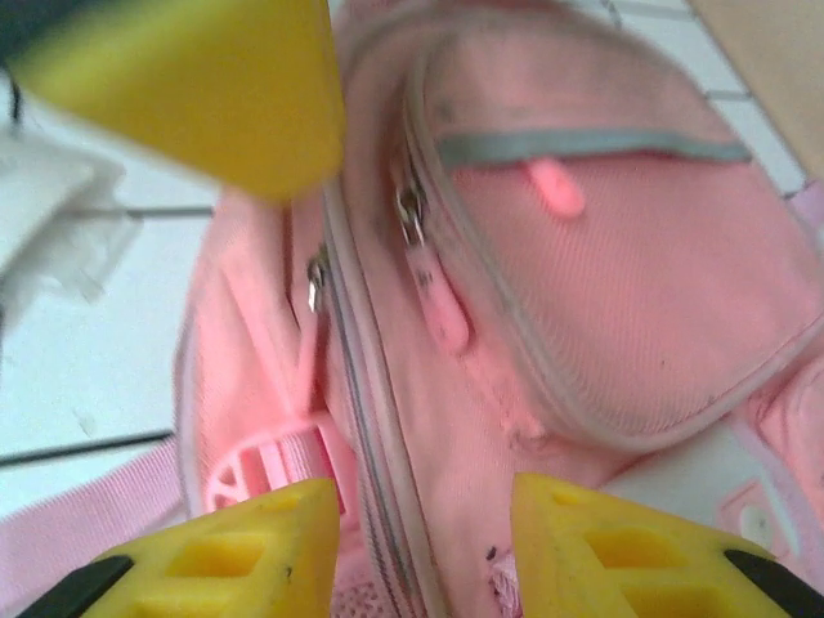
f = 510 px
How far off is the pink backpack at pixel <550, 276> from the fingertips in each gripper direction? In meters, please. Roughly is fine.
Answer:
right by 0.04, up by 0.01 and forward by 0.07
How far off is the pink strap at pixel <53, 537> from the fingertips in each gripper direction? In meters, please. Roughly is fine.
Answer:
left by 0.12, down by 0.06 and forward by 0.04
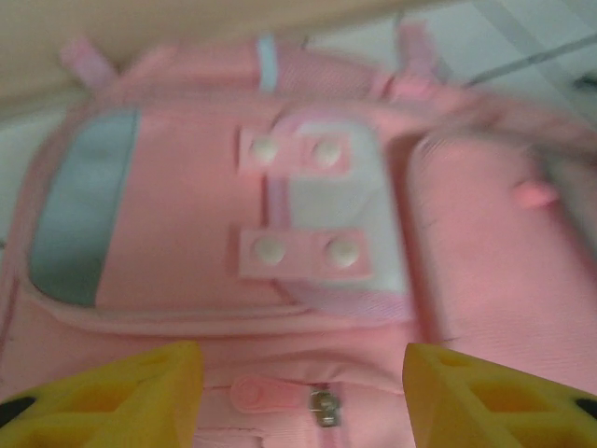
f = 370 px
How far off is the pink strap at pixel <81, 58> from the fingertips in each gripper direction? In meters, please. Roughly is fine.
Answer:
left by 0.18, up by 0.06 and forward by 0.25
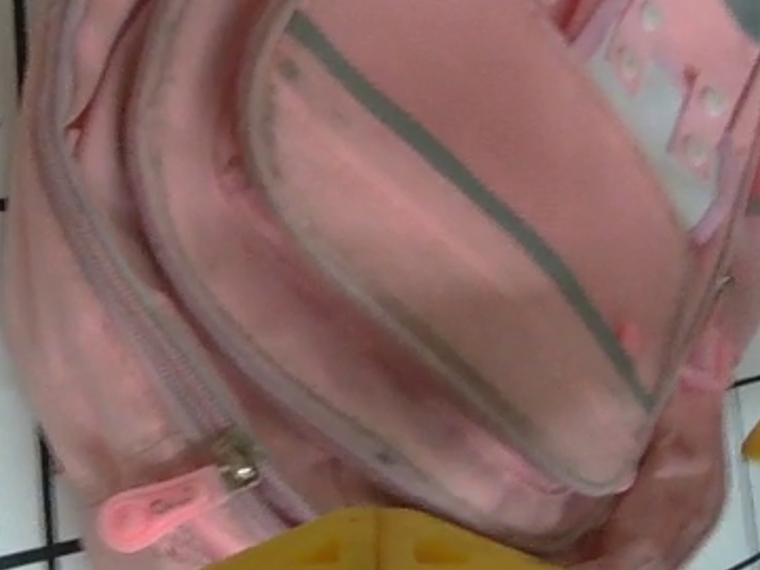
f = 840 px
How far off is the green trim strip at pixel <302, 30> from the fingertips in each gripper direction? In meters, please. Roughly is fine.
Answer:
left by 0.02, up by 0.02 and forward by 0.18
